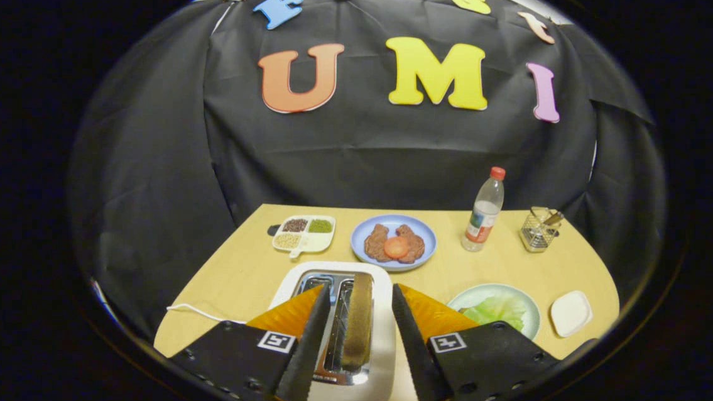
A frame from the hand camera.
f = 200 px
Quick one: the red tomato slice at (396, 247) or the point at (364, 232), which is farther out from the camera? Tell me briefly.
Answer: Probably the point at (364, 232).
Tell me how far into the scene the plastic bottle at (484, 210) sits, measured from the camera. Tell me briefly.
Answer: Estimated at 37.3 centimetres.
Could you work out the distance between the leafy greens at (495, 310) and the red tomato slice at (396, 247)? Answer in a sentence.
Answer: That's roughly 26.9 centimetres.
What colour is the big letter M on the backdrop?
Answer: The letter M is yellow.
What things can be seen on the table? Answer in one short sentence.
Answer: There is a toaster with bread in it, a divided dish of beans or grains, a plate of meat with a tomato slice, a plastic bottle, a wire holder, a plate of leafy greens and a small white dish.
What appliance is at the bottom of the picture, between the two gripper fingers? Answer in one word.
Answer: Toaster
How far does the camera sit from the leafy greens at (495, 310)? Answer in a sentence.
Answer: I'd say 23.2 centimetres.
